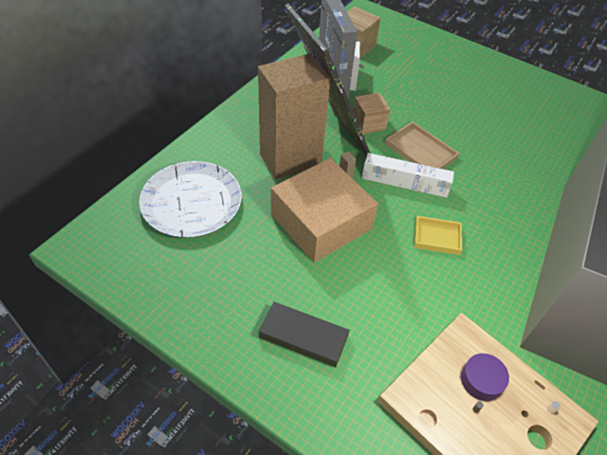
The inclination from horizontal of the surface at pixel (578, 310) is 90 deg.
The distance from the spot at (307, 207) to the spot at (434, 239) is 0.19 m.
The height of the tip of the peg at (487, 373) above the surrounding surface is 0.02 m.
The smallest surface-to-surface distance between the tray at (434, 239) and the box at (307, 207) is 0.06 m.
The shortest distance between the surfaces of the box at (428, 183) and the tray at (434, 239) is 0.06 m.
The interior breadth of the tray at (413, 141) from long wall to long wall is 0.06 m.
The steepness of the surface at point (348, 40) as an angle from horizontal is 90 deg.
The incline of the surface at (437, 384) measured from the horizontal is 0 deg.
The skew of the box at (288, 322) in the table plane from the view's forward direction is 71 deg.
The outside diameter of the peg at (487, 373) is 0.05 m.
